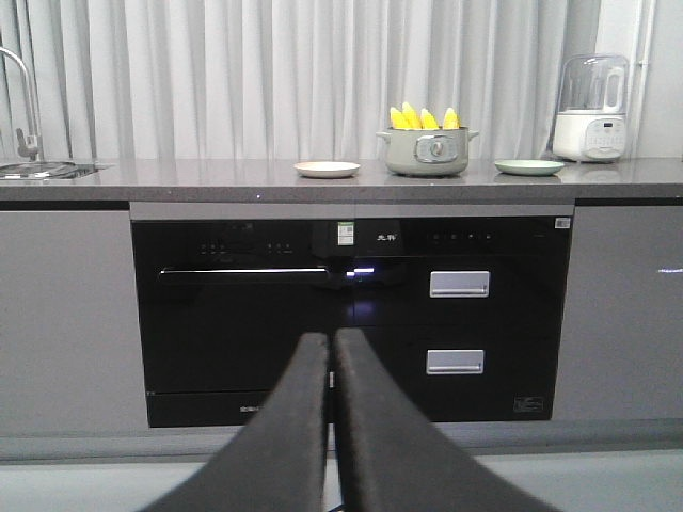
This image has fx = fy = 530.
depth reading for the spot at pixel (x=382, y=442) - 0.07 m
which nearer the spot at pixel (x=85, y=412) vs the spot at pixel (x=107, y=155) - the spot at pixel (x=85, y=412)
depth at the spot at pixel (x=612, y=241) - 1.45 m
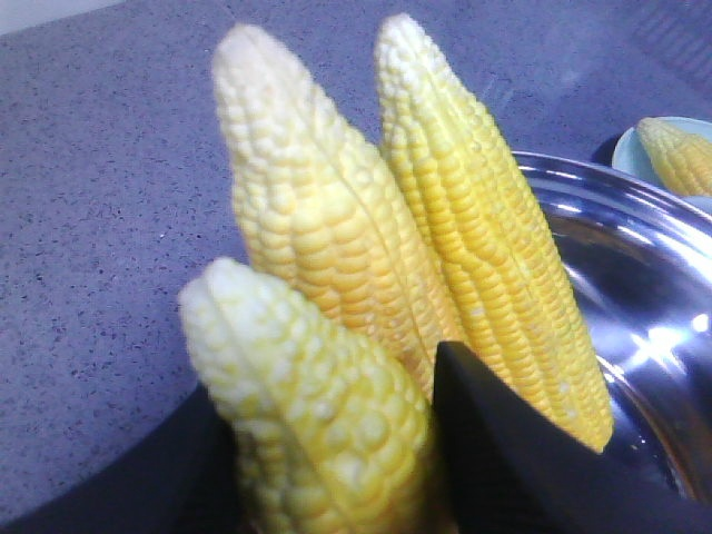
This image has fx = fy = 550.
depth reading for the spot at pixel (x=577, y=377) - 0.20 m
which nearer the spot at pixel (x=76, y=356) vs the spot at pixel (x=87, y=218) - the spot at pixel (x=76, y=356)
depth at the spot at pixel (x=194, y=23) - 0.45 m
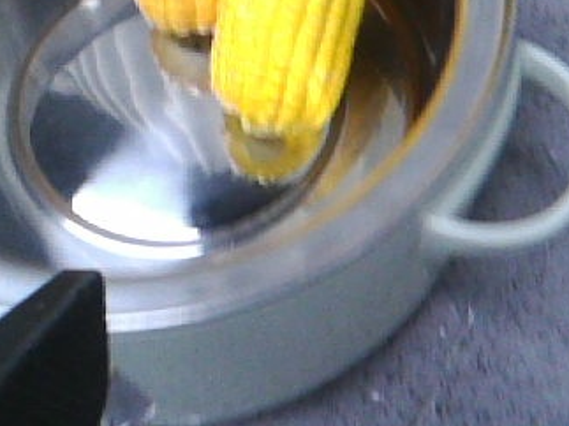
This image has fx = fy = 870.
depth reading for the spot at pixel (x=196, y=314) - 0.23 m
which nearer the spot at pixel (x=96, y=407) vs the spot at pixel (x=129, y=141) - the spot at pixel (x=96, y=407)
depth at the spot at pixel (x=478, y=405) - 0.35 m
